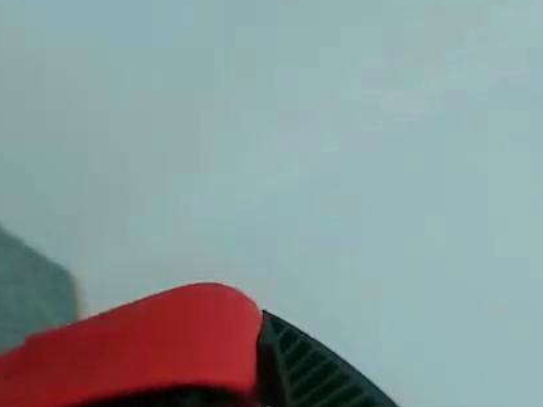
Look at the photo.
For point (x=508, y=318) and point (x=158, y=105), which is farther from the camera?
Point (x=158, y=105)

What's the camera's distance to point (x=514, y=84)?
568mm

Point (x=335, y=45) — depth?
586mm

What depth would a depth sensor at the camera report for point (x=435, y=158)?
577mm

How far does point (x=71, y=209) lie from the point of view of this shot?
662mm

what is distance of point (x=16, y=131) to the camera
577mm

